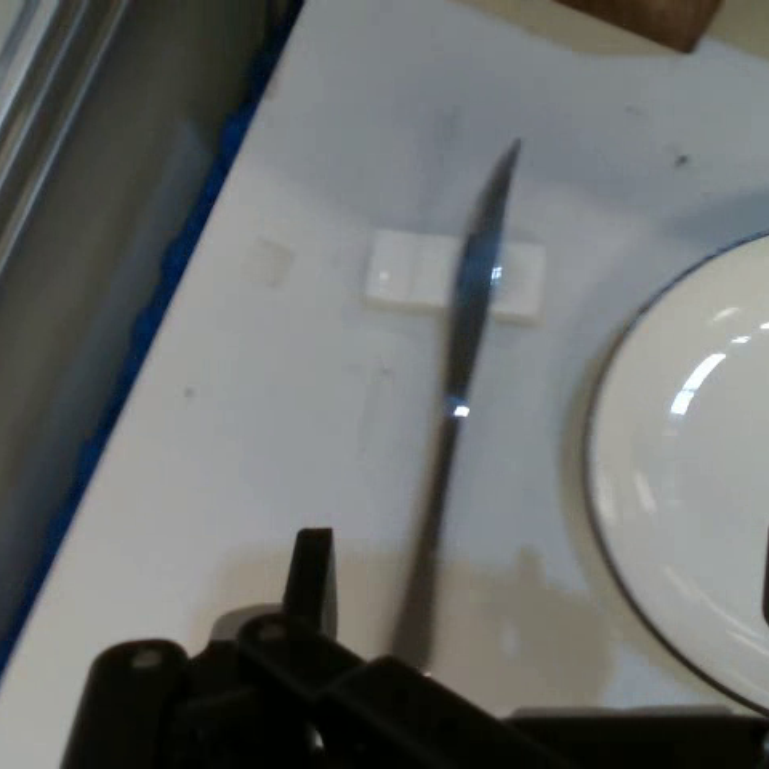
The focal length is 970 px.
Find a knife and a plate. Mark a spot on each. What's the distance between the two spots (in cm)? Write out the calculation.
Knife: pixel (463, 385), depth ~ 40.7 cm
Plate: pixel (752, 467), depth ~ 37.3 cm
Offset across the image ~ 11.1 cm
Depth offset = 40.7 - 37.3 = 3.4 cm
Distance = sqrt(offset across the image**2 + depth offset**2) = sqrt(11.1**2 + 3.4**2) = 11.6 cm
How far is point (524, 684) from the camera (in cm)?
38.5
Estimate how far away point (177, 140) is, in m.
0.663
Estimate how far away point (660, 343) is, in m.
0.373
